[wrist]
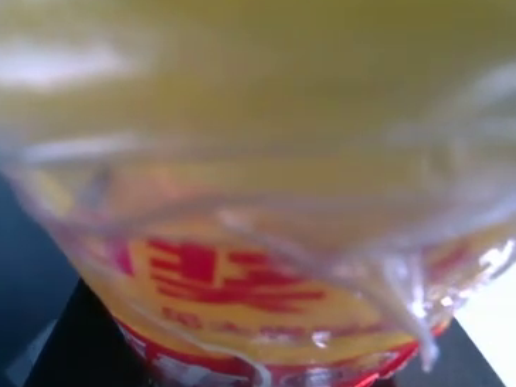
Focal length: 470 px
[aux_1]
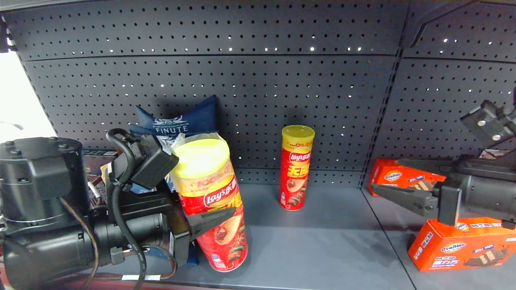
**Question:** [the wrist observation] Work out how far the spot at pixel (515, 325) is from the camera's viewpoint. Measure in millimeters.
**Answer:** 422 millimetres

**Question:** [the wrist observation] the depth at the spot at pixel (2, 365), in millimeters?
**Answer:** 248 millimetres

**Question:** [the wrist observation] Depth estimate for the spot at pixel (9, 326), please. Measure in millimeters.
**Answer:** 261 millimetres

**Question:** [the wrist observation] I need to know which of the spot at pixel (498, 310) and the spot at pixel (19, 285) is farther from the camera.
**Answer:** the spot at pixel (498, 310)

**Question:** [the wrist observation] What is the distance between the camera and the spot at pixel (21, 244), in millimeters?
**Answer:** 292 millimetres

